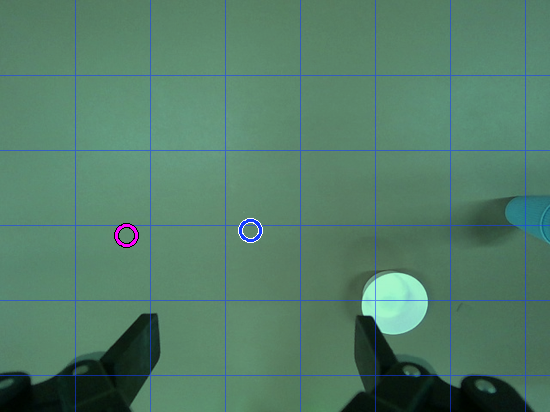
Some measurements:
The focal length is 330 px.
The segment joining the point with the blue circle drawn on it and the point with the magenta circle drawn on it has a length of twenty-four centimetres.
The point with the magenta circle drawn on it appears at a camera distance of sixty-four centimetres.
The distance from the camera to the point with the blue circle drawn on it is sixty-three centimetres.
